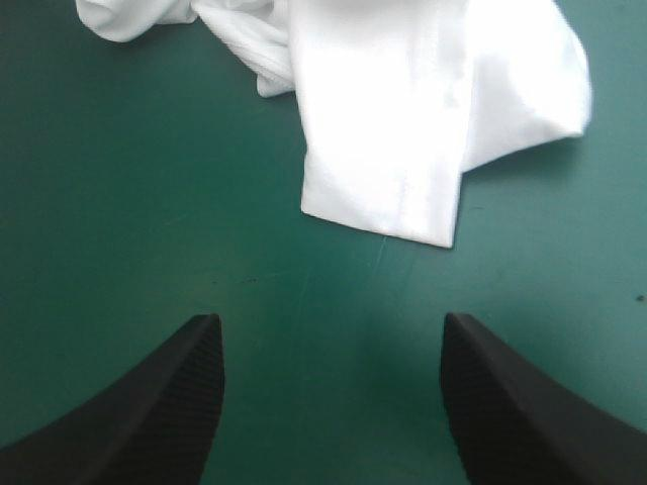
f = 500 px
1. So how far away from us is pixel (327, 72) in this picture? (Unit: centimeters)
Roughly 20.1 centimeters.
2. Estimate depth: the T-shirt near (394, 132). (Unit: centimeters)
Roughly 19.7 centimeters.
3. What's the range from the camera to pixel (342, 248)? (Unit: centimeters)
Roughly 20.8 centimeters.
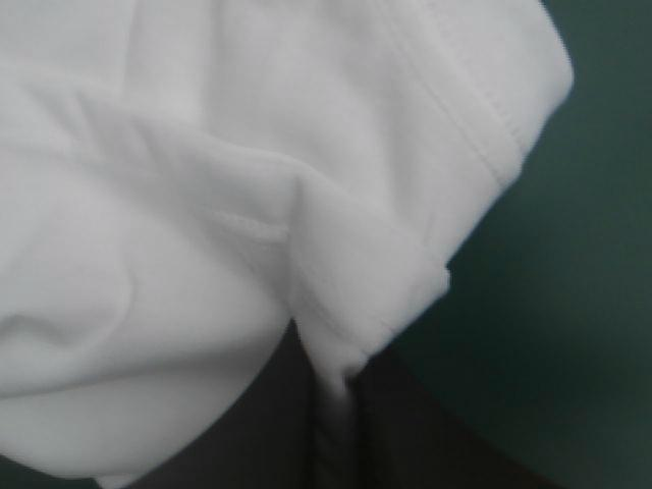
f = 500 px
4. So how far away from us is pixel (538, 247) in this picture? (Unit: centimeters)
Roughly 13.4 centimeters.
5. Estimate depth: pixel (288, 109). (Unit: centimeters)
Roughly 11.7 centimeters.
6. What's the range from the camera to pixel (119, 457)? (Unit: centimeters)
Roughly 13.0 centimeters.
